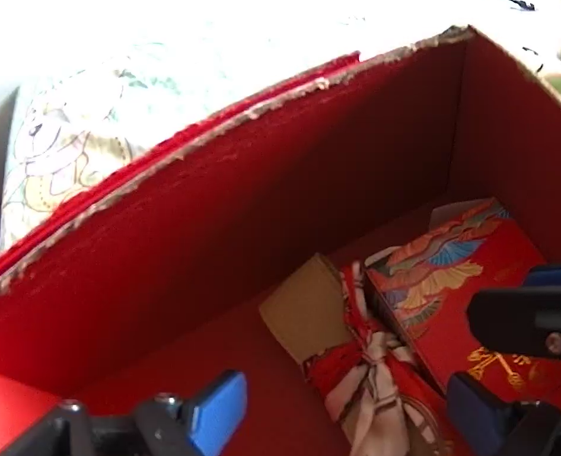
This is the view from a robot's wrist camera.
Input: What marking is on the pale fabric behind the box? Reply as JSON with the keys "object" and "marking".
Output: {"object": "pale fabric", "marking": "cartoon animal drawing"}
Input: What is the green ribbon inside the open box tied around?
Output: The ribbon is red and beige, not green; it's around a tan cardboard piece.
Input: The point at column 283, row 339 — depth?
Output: around 9.7 inches
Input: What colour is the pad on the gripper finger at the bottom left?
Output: Blue
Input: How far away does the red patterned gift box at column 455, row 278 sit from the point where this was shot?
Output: around 8.2 inches
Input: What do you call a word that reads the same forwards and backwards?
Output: A palindrome
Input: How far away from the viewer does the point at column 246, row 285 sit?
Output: around 10.3 inches
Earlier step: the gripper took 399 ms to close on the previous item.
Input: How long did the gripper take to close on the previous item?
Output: 399 ms
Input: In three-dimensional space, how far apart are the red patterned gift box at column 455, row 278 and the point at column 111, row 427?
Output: around 6.9 inches
